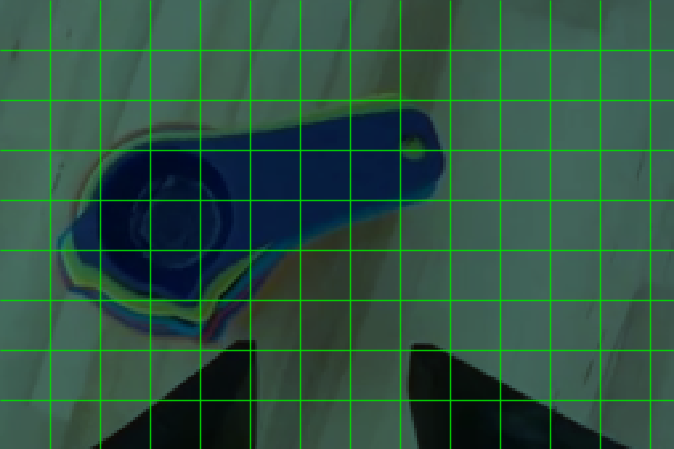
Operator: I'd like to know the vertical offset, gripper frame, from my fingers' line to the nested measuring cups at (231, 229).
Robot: In the tool frame, the up-or-down offset from the tool line to the nested measuring cups at (231, 229) is 0.5 centimeters up.
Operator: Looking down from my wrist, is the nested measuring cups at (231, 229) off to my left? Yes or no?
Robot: Yes.
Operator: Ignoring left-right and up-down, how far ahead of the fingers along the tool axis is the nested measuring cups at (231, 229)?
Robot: Along the gripper's pointing direction, the nested measuring cups at (231, 229) lies ahead of the fingertips by 9.1 centimeters.
